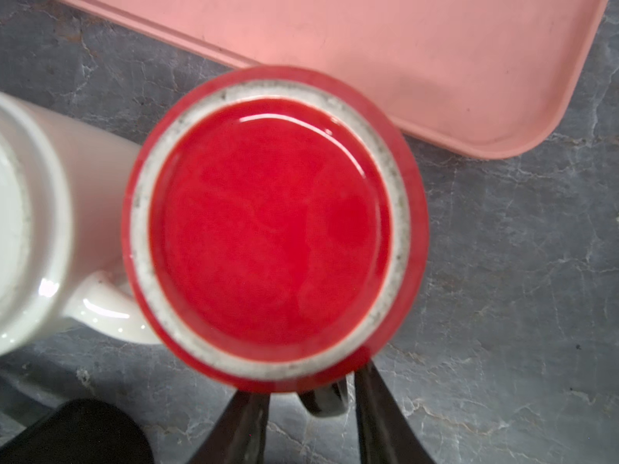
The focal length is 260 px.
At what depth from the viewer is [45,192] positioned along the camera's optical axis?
7.8 cm

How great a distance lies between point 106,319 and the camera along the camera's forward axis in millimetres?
89

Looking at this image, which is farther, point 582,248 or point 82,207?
point 582,248

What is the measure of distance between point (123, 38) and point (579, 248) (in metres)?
0.280

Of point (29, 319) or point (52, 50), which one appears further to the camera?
point (52, 50)

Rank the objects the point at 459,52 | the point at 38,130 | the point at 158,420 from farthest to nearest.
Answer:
the point at 158,420
the point at 459,52
the point at 38,130

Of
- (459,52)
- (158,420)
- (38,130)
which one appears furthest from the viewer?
(158,420)

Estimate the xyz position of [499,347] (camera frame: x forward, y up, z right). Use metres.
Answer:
(0.145, -0.059, 0.104)

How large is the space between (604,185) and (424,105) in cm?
10.3

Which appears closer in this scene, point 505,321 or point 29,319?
point 29,319

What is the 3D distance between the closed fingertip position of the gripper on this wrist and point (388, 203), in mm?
65

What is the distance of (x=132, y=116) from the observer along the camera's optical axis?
154 millimetres

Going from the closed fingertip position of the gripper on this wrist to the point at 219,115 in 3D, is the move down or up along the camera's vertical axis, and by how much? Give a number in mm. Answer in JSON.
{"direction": "up", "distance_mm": 76}

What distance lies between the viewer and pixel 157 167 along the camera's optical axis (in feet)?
0.219

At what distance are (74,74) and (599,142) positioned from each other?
0.982ft

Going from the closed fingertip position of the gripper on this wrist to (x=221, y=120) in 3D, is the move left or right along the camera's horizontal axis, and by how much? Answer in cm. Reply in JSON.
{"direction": "left", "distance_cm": 2.2}

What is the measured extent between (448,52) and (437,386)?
0.560 feet

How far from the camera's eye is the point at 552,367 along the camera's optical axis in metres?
0.143

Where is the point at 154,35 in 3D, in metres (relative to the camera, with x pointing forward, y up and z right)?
(0.140, 0.101, -0.085)

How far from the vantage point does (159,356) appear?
0.520 ft

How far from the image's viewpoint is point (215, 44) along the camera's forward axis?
0.146 meters

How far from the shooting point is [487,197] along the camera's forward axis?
14.2 centimetres

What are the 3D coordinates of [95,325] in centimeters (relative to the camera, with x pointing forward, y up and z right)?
(9.0, -2.9, -7.2)

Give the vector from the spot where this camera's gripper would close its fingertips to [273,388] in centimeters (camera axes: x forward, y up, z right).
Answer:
(-2.9, 1.0, -0.9)

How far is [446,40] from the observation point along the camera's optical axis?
0.137 meters

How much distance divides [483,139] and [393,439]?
139 mm
